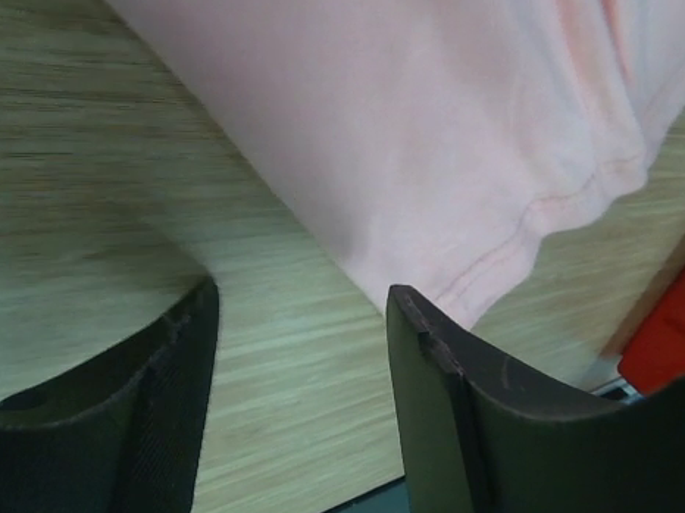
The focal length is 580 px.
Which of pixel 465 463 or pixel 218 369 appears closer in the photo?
pixel 465 463

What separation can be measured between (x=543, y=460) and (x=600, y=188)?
0.193m

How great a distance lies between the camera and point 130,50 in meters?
0.099

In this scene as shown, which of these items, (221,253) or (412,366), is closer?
(412,366)

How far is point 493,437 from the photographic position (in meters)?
0.067

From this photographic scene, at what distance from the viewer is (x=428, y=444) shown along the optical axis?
10.2cm

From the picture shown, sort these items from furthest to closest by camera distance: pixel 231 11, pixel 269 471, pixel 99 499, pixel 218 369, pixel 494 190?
1. pixel 269 471
2. pixel 494 190
3. pixel 218 369
4. pixel 231 11
5. pixel 99 499

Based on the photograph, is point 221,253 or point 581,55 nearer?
point 221,253

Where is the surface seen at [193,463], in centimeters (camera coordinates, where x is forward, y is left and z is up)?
(11.6, 3.0, -4.1)

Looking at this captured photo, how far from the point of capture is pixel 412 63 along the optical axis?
139mm

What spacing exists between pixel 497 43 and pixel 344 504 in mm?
235

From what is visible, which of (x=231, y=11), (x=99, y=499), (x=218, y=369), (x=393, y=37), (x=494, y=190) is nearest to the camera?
(x=99, y=499)

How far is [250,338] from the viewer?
0.169 meters

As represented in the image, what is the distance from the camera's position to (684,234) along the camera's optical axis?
34.6 centimetres

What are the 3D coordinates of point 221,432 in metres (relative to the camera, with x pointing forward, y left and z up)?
(0.191, 0.040, -0.058)

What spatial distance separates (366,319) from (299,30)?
0.361ft

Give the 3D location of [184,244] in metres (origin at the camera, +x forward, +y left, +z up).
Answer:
(0.134, 0.037, 0.003)

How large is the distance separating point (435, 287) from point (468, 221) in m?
0.027

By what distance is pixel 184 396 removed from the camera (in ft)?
0.351

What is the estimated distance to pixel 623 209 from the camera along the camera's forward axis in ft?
0.886

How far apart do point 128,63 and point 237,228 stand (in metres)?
0.050

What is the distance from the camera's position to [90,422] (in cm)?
6.4

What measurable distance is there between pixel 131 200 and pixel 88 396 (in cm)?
5.1
